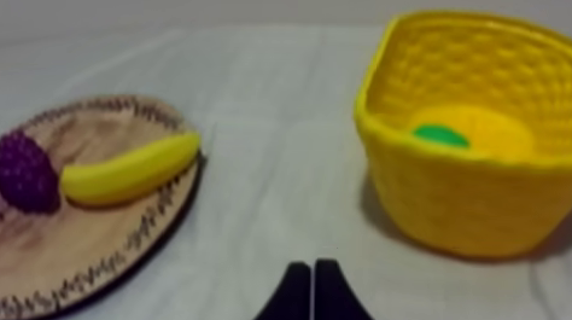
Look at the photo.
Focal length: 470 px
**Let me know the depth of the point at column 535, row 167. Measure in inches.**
9.2

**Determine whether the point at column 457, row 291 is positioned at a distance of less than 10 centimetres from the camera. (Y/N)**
N.

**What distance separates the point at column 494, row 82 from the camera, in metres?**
0.421

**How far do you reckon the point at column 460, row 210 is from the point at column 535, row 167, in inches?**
2.3

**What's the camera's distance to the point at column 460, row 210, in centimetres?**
27.7

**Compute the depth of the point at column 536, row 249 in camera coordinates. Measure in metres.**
0.313

